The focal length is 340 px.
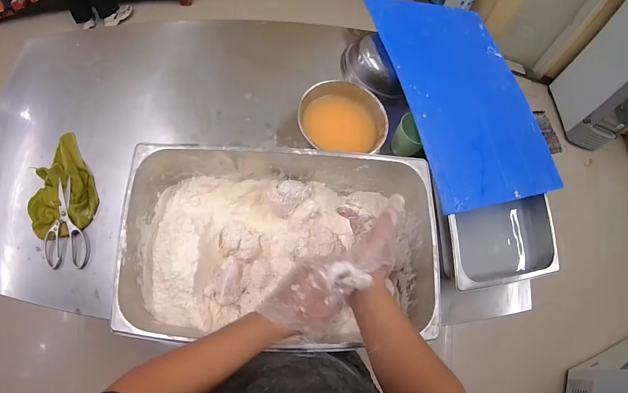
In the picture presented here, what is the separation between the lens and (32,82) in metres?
0.673

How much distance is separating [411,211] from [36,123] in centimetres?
90.6

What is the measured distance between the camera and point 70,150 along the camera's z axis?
0.609m

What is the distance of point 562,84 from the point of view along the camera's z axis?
2326mm

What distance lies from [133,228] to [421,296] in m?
0.511

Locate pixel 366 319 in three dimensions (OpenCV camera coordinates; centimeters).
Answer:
(7.2, 16.0, 41.8)

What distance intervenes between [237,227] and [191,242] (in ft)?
0.325

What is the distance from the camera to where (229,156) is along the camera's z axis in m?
0.561

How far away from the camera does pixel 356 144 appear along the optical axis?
676 mm

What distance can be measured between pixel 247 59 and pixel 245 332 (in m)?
0.682

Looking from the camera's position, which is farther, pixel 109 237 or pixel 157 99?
pixel 157 99

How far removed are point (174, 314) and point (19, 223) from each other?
0.443 meters

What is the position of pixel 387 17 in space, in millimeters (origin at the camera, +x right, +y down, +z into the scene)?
(196, -441, 746)

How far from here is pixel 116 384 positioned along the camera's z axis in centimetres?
29.7

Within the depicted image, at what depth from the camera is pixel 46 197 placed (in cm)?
55.4

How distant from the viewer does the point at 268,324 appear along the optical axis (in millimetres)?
375

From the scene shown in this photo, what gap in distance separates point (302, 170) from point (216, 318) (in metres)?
0.308

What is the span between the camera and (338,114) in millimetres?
673

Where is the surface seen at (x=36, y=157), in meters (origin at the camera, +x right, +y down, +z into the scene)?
(-0.652, -0.089, 0.599)
